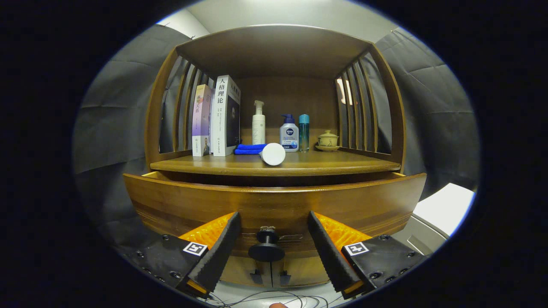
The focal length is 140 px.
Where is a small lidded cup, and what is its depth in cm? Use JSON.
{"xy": [328, 139], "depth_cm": 44.9}
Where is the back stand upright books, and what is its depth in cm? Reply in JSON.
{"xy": [216, 115], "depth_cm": 32.7}
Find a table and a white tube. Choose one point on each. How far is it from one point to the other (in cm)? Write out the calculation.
Table: at (334, 164), depth ≈ 23.7 cm
White tube: at (273, 154), depth ≈ 21.8 cm
Gap in the image plane ≈ 11.0 cm
Depth gap = 23.7 - 21.8 = 1.9 cm
Distance = √(gap in the image plane² + depth gap²) = √(11.0² + 1.9²) = 11.2 cm
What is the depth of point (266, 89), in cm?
51.2
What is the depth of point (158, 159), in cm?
23.4
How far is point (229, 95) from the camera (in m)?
0.34
